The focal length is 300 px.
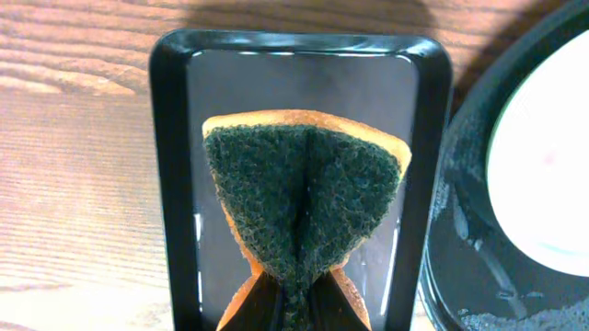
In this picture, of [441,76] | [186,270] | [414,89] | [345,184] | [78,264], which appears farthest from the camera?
[78,264]

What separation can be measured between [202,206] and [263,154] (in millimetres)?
189

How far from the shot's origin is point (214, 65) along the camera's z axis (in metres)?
0.220

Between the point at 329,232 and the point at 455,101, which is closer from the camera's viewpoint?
the point at 329,232

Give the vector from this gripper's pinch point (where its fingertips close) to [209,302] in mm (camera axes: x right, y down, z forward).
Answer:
(-80, 94, 181)

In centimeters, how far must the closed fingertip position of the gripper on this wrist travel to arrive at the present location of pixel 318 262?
1.9

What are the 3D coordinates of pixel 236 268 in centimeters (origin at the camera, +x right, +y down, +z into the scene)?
(-5.3, 9.2, 26.6)

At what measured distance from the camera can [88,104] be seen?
0.774ft

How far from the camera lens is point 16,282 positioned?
286 mm

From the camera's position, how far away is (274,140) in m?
0.080

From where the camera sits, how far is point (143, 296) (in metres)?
0.282

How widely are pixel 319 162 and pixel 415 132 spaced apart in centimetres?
16.5

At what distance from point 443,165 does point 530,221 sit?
3.39 inches

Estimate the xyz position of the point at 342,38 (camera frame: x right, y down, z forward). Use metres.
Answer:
(0.029, -0.082, 0.190)

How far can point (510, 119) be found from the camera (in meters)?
0.211

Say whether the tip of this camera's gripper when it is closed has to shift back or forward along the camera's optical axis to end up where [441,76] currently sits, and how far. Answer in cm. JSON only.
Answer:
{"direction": "forward", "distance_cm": 9.5}

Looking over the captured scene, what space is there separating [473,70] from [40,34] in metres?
0.321

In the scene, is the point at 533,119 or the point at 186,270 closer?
the point at 533,119

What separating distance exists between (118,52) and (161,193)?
0.114 metres

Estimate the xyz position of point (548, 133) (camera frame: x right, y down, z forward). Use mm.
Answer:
(181, -23, 213)

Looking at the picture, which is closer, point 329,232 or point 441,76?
point 329,232

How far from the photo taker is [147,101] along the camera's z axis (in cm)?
23.3

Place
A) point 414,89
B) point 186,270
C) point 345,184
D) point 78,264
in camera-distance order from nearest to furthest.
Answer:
point 345,184 < point 414,89 < point 186,270 < point 78,264

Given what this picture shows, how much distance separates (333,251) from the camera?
0.262ft

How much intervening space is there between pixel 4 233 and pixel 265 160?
33.0 cm

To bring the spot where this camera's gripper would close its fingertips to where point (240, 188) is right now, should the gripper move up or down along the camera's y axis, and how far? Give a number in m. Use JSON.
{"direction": "up", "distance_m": 0.028}

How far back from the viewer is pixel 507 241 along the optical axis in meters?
0.242
